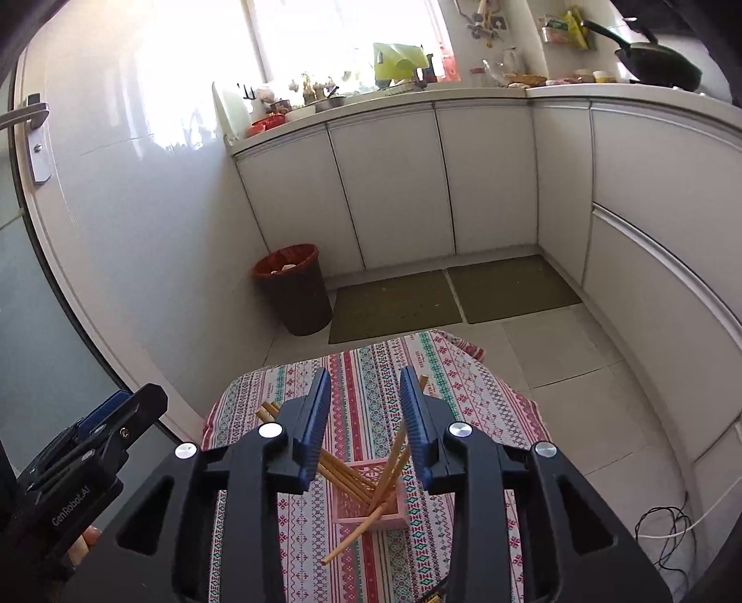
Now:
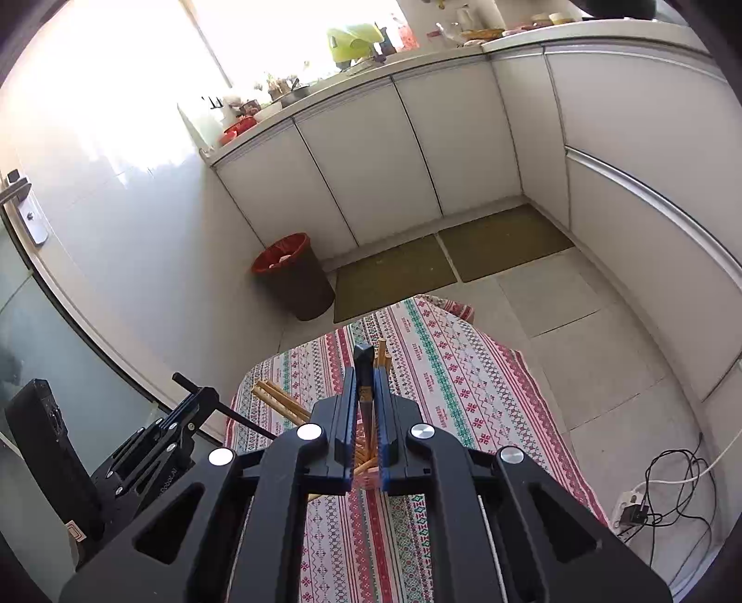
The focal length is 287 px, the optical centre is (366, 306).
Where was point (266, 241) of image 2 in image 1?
[272, 246]
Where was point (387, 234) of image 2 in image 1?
[396, 262]
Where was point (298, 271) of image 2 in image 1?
[300, 283]
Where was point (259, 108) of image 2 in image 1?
[290, 109]
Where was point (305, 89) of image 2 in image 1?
[340, 99]
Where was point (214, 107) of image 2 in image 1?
[246, 97]
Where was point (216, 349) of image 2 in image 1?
[202, 349]
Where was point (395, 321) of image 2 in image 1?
[408, 353]
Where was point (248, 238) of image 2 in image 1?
[254, 239]
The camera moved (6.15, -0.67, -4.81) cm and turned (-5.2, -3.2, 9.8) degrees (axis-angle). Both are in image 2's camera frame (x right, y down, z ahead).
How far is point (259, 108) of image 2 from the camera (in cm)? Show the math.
Same point in image 1: (290, 109)
Lens distortion: too large to triangulate
Depth by eye: about 127.3 cm
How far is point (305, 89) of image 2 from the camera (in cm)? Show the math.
Same point in image 1: (340, 99)
Lens distortion: too large to triangulate
Depth by eye: about 109.2 cm
